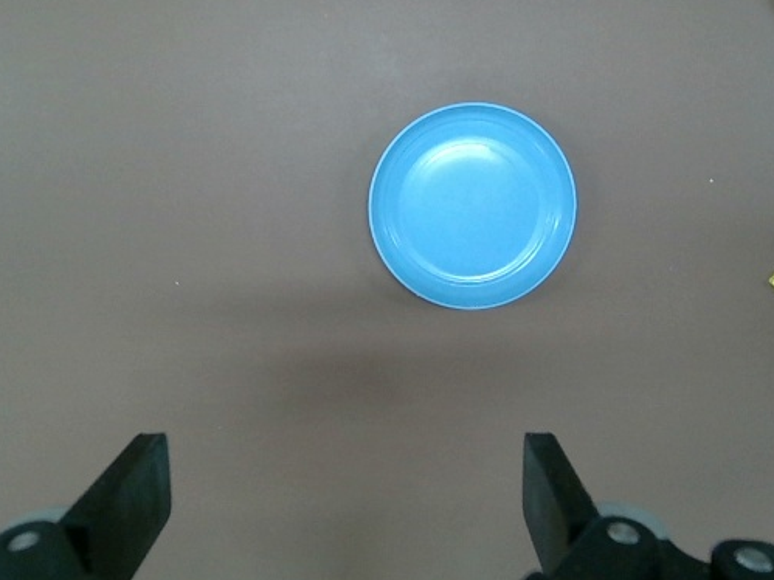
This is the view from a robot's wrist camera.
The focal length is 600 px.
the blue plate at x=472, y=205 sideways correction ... Right: 0.093 m
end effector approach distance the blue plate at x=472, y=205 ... 0.427 m
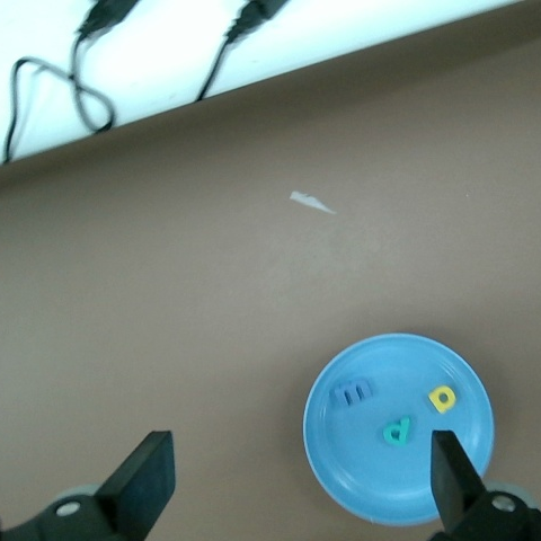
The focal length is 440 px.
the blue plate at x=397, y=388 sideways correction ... Right: 0.080 m
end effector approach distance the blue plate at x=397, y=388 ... 0.298 m
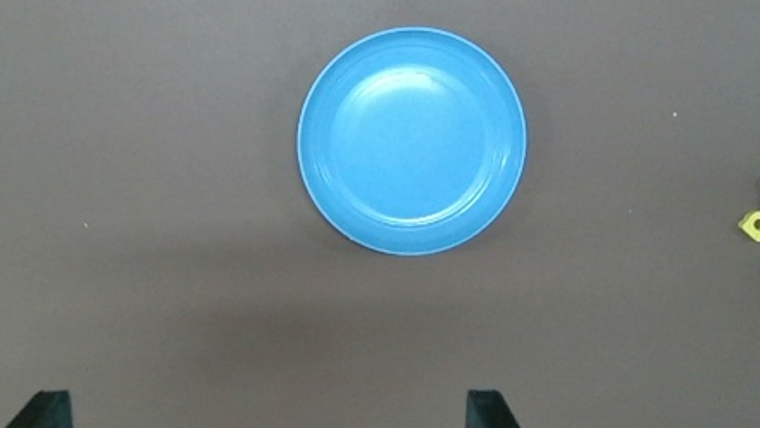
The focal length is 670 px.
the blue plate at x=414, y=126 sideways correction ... Right: 0.098 m
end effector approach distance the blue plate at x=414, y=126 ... 0.432 m
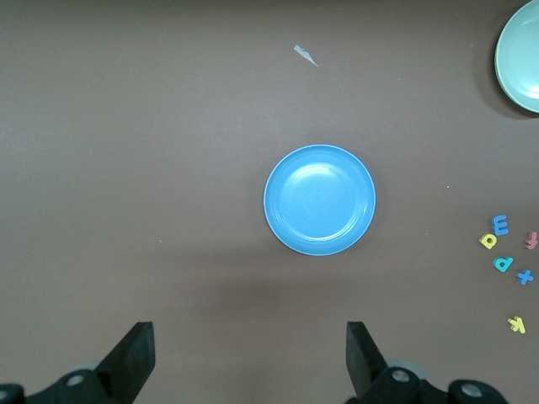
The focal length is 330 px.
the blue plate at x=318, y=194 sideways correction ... Right: 0.094 m
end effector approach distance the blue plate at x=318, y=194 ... 0.431 m
